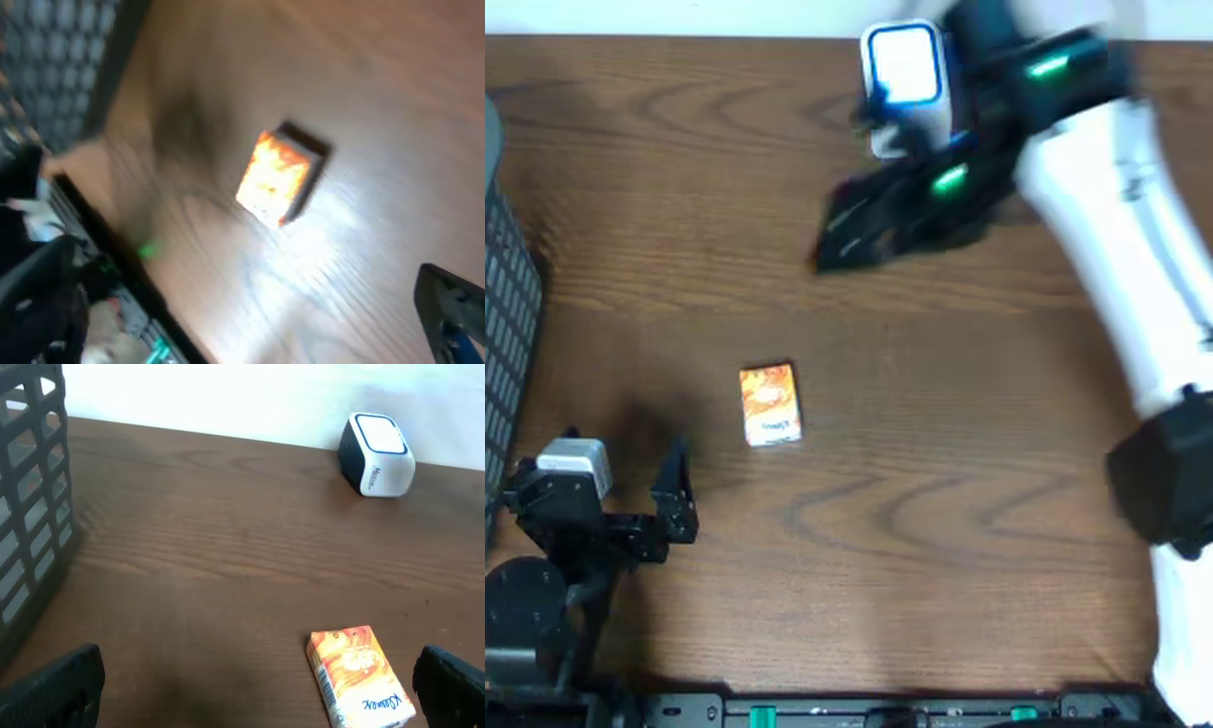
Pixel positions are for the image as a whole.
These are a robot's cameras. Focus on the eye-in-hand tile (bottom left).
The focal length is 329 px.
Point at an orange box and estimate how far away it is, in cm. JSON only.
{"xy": [361, 675], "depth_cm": 24.6}
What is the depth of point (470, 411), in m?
0.607
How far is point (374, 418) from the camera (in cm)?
51.5
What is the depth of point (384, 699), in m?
0.235
